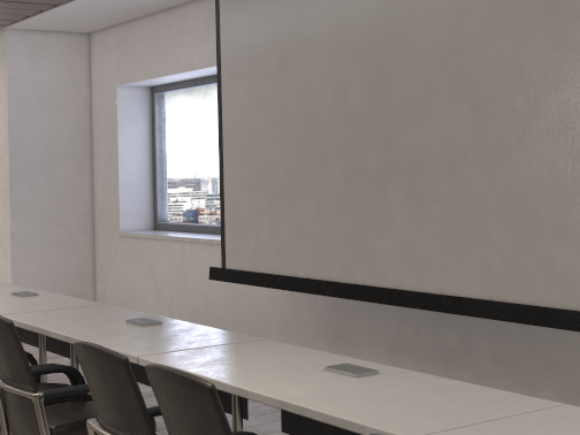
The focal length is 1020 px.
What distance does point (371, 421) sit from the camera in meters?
2.75

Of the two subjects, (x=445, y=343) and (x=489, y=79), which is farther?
(x=445, y=343)

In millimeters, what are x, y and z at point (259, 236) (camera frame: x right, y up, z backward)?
(-200, -122, -6699)

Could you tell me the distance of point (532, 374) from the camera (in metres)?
5.67

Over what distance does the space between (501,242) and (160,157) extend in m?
5.65

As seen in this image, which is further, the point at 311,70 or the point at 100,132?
the point at 100,132

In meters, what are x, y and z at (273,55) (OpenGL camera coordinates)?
(-0.11, 1.03, -6.47)

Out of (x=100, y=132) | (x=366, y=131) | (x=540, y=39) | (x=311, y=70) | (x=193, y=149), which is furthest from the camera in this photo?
(x=100, y=132)

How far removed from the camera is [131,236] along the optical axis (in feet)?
31.7

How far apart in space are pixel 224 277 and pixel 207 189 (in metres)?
2.39

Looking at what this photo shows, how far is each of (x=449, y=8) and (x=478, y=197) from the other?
974mm

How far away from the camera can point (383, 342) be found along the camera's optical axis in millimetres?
6705

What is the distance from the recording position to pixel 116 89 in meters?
9.85

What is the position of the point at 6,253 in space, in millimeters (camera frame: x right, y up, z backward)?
(-2780, -352, -10022)

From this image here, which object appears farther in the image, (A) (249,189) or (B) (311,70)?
(A) (249,189)

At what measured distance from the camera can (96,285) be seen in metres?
10.4

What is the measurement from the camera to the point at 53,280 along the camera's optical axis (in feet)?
33.4

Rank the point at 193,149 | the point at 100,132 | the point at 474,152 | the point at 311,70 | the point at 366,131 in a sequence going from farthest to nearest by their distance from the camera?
the point at 100,132
the point at 193,149
the point at 311,70
the point at 366,131
the point at 474,152

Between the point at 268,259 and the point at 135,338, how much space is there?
2.45 m

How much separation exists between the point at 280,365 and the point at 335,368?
0.24m

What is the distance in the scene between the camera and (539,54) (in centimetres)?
468

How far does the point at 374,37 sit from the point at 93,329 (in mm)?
2299

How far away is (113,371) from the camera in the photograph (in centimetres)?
311
